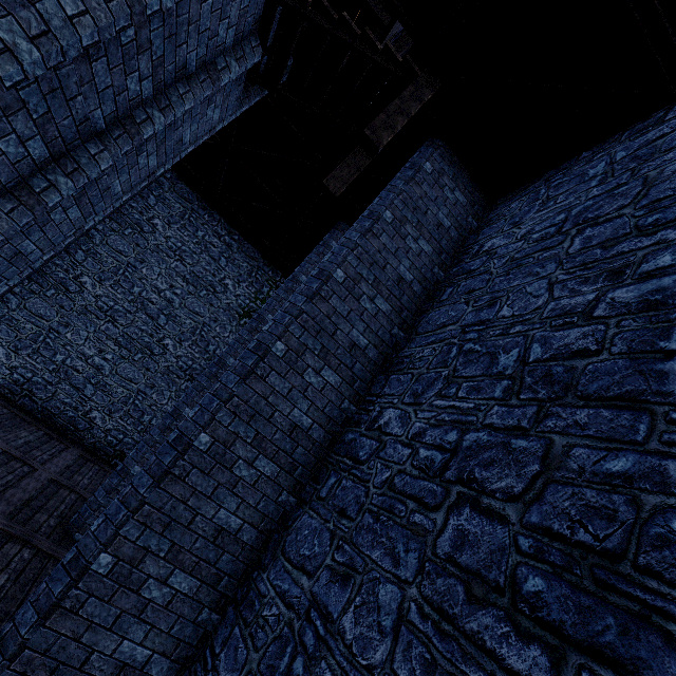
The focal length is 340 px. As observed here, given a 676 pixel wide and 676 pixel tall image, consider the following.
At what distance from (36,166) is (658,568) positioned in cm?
599

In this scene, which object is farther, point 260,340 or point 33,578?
point 33,578

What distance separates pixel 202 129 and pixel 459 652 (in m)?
7.57

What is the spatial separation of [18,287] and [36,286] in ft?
1.55

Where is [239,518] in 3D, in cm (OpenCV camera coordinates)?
(-123, 225, 422)

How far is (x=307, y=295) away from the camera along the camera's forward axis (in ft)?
16.5

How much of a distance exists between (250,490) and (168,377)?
410 inches

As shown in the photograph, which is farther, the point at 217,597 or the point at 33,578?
the point at 33,578

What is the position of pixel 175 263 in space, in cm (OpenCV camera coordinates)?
(-659, -303, 1373)

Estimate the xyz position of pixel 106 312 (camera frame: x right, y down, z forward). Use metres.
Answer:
(-8.57, -0.96, 12.49)

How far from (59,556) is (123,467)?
1718mm

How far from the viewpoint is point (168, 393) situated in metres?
13.1

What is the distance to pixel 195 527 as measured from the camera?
13.1 ft

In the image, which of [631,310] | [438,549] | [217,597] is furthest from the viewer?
[217,597]

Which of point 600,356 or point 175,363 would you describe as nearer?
point 600,356

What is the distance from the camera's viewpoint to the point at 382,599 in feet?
8.64

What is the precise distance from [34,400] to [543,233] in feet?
49.3

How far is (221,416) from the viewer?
4.25 metres

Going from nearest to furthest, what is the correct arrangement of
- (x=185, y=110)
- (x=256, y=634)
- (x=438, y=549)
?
(x=438, y=549), (x=256, y=634), (x=185, y=110)

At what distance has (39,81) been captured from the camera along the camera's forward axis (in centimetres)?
296

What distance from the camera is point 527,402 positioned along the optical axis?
2.90 metres

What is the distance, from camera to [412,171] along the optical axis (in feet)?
20.5

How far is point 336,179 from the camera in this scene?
637cm
